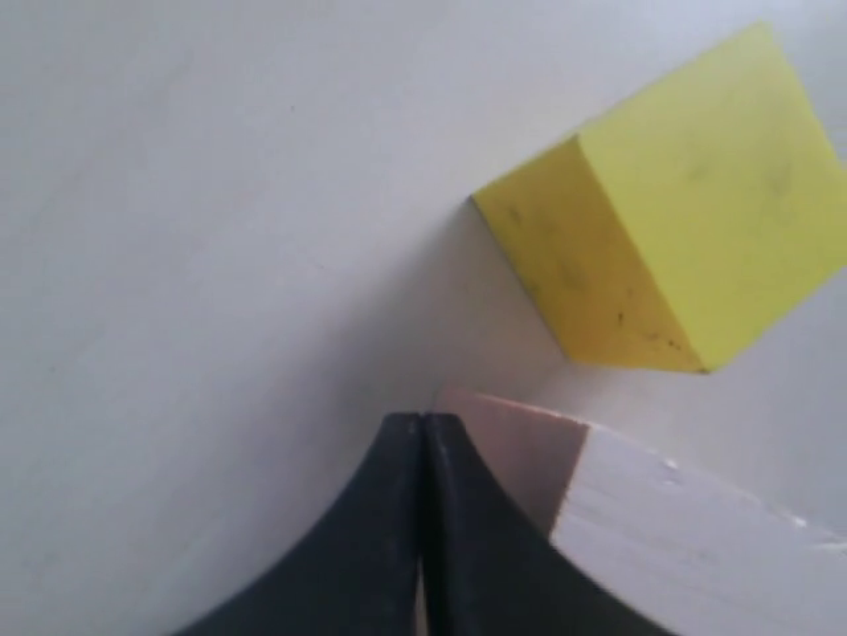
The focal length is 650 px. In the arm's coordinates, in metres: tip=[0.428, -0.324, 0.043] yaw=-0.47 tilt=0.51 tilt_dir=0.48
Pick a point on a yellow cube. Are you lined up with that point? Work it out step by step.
Yellow cube: at (671, 228)
Spot straight below the gripper: (355, 414)
Gap right in the image ≈ 0.057 m
Gap up in the image ≈ 0.046 m
Image right, in the arm's axes = (cos(yaw), sin(yaw)) = (cos(-0.47), sin(-0.47)) = (0.892, -0.453)
Image up, in the arm's axes = (-sin(yaw), cos(yaw)) = (0.453, 0.892)
Move = gap right × image right + gap up × image up = 0.057 × (0.892, -0.453) + 0.046 × (0.453, 0.892) = (0.072, 0.015) m
Goal = tip + move = (0.428, -0.324) + (0.072, 0.015) = (0.500, -0.309) m
Distance to move = √(0.072² + 0.015²) = 0.074 m
Lined up (within 0.02 m)? 0.074 ≥ 0.02, so no
